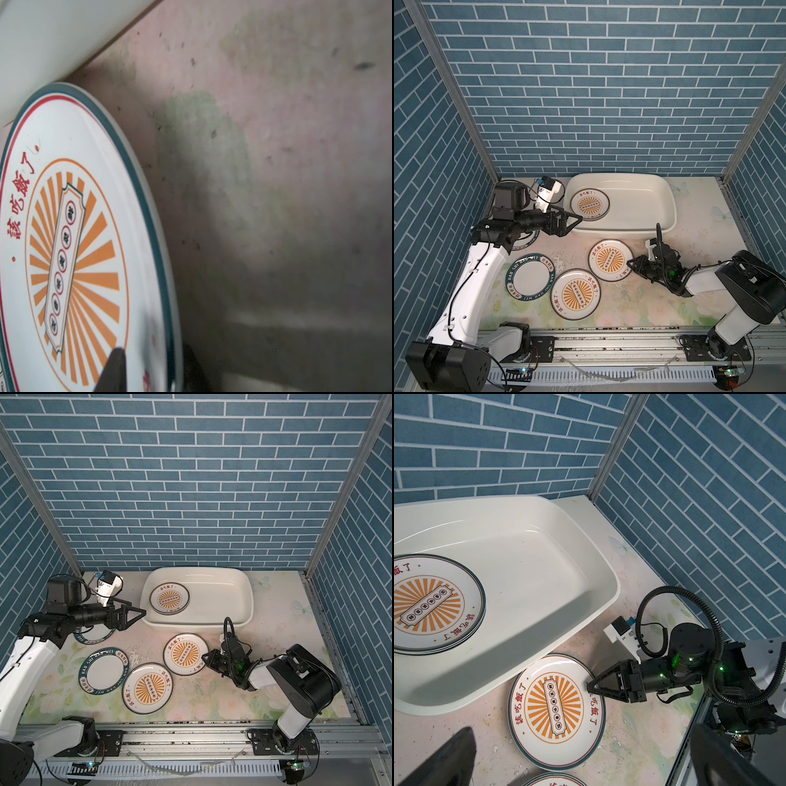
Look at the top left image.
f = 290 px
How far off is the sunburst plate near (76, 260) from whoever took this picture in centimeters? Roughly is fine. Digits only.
13

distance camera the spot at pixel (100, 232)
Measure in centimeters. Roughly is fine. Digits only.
12

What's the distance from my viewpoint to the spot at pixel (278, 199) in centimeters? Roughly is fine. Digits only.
8

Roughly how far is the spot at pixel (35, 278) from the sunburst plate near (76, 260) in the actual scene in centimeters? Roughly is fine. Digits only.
6

